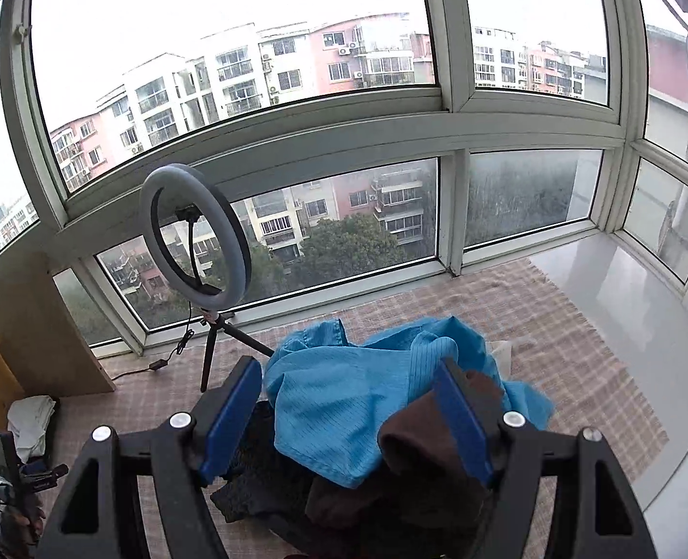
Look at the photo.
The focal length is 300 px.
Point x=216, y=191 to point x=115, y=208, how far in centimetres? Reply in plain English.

The 3D distance between point x=216, y=191 and point x=115, y=208 comes to 28.8 cm.

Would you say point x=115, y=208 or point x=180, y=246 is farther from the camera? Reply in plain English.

Of point x=115, y=208 and point x=180, y=246, the one with the larger depth is point x=180, y=246.

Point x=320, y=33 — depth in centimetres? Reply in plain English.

Looking through the camera, point x=320, y=33 is about 40.3 cm away.

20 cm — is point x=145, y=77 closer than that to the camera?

no

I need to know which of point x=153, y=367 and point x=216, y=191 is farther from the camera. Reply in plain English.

As for point x=153, y=367 and point x=216, y=191, the farther away is point x=153, y=367.

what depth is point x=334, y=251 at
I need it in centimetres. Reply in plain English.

Point x=334, y=251 lies at roughly 68.9 cm from the camera.

